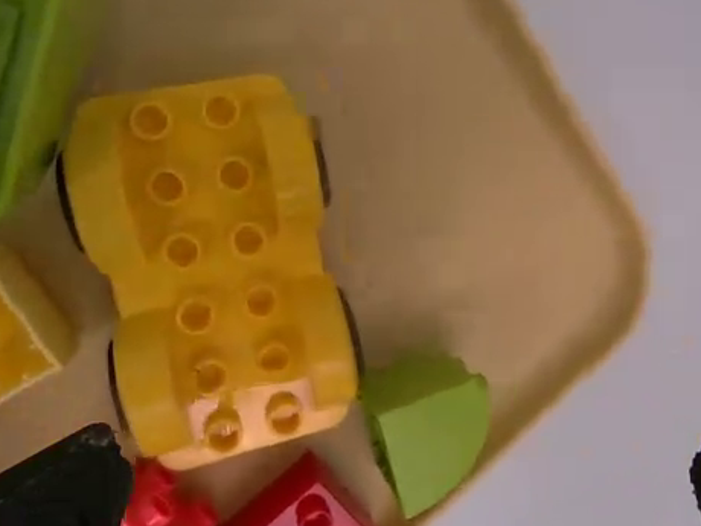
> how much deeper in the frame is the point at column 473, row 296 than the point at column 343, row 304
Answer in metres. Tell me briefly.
Around 0.030m deeper.
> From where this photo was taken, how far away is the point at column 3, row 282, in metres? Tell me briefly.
0.147m from the camera.
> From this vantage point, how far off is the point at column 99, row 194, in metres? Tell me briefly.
It's roughly 0.138m from the lens.
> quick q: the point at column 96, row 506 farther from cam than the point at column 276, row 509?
no
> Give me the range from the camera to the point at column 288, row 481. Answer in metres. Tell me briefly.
I'd estimate 0.182m.
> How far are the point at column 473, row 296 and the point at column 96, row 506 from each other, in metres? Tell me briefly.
About 0.129m, straight-line.
